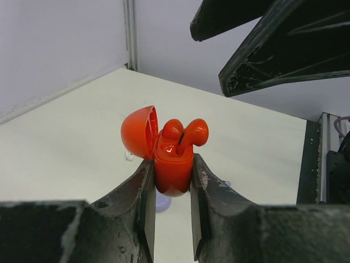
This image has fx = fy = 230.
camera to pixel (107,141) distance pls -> 21.8 in
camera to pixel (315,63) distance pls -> 4.1 in
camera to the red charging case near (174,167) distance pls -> 4.4 in
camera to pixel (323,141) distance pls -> 23.6 in
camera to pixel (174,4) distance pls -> 30.1 in
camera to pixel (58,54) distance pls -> 26.5 in
